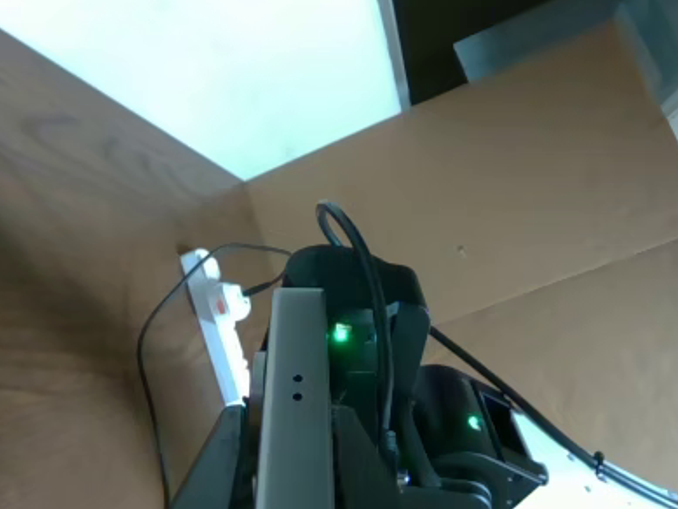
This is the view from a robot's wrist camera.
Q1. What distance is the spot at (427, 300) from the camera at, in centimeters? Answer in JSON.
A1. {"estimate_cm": 108.3}

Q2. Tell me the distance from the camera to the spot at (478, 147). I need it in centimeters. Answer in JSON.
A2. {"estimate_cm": 108.2}

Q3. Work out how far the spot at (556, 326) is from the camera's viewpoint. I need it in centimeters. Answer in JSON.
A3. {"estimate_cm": 103.4}

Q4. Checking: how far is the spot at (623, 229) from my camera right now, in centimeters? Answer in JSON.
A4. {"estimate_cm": 101.9}

